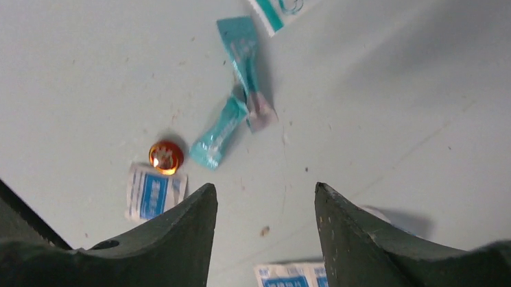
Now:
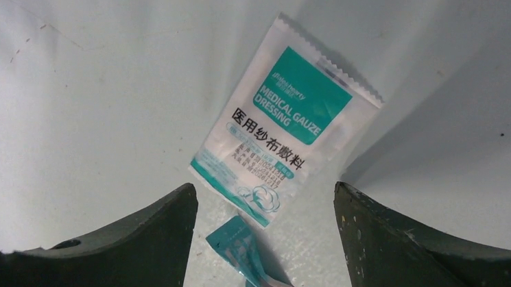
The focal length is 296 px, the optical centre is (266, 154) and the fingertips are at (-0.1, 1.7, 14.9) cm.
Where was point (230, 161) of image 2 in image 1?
out of view
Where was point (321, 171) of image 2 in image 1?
out of view
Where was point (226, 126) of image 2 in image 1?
out of view
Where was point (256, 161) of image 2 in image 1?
out of view
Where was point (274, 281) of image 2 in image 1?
[260, 97]
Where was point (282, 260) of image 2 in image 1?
[275, 80]
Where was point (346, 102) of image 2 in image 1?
out of view
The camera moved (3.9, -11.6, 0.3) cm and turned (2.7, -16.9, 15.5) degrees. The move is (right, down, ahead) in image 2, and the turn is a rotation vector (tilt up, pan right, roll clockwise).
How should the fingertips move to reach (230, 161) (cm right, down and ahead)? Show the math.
Same point in image 1: out of view, so can't triangulate
Depth by eye ≈ 16.8 cm
Right of the camera = (x − centre x) × depth ÷ focal length = (230 − 266) × 16.8 ÷ 296 = -2.0 cm
Down from the camera = (y − centre y) × depth ÷ focal length = (161 − 154) × 16.8 ÷ 296 = 0.4 cm
From the fingertips = (right, down, depth) − fingertips = (-2.0, 0.4, 16.8) − (-0.1, 1.7, 14.9) = (-1.9, -1.3, 1.9) cm
Between the fingers? no
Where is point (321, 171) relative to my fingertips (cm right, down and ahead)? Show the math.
Same point in image 1: out of view, so can't triangulate
Depth by eye ≈ 15.0 cm
Right of the camera = (x − centre x) × depth ÷ focal length = (321 − 266) × 15.0 ÷ 296 = 2.8 cm
Down from the camera = (y − centre y) × depth ÷ focal length = (171 − 154) × 15.0 ÷ 296 = 0.9 cm
From the fingertips = (right, down, depth) − fingertips = (2.8, 0.9, 15.0) − (-0.1, 1.7, 14.9) = (2.9, -0.8, 0.1) cm
Between the fingers? maybe
